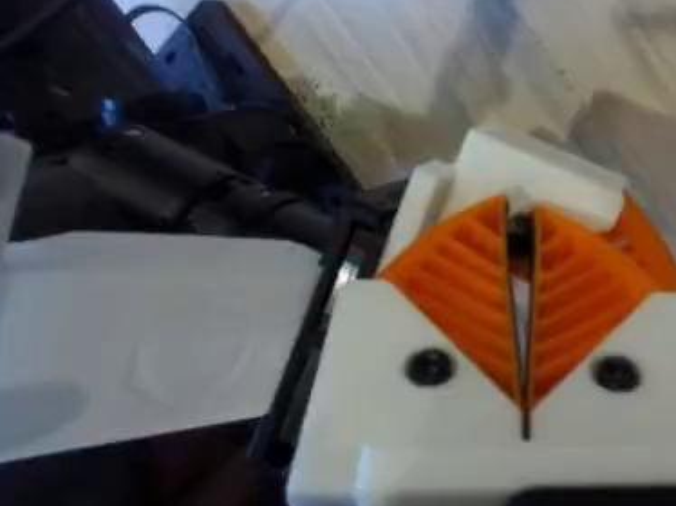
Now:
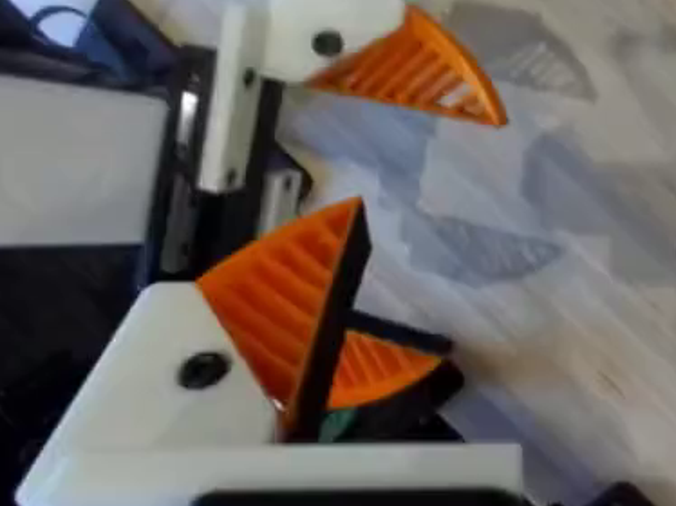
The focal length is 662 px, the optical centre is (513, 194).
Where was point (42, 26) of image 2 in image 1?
[134, 23]
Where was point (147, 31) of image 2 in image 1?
[246, 49]
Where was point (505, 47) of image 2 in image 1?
[644, 153]
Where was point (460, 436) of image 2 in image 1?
out of view
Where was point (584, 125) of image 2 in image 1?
out of view
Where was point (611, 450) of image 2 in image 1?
out of view
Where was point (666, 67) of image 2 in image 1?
out of view
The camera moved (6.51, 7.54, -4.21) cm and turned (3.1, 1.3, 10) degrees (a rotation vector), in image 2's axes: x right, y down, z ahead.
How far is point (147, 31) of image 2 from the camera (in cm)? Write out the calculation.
In image 1: (246, 49)
Lens distortion: small
Without the rotation = (246, 49) rotated by (-3.1, -1.3, -10) degrees = (213, 134)
Disparity in y = 134 - 31 = 103 px
Pixels from centre = 134 - 194 = -60 px
Depth = (focal length * move down - pixels from centre * move ahead) / disparity = (662 * 7.54 - (-60) * (-4.21)) / 103 = (4991.48 - 252.6) / 103 = 4738.88 / 103 = 46.0 cm
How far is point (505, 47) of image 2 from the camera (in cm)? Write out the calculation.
In image 1: (644, 153)
Lens distortion: small
Without the rotation = (644, 153) rotated by (-3.1, -1.3, -10) degrees = (622, 168)
Disparity in y = 168 - 47 = 121 px
Pixels from centre = 168 - 194 = -26 px
Depth = (focal length * move down - pixels from centre * move ahead) / disparity = (662 * 7.54 - (-26) * (-4.21)) / 121 = (4991.48 - 109.46) / 121 = 4882.02 / 121 = 40.3 cm
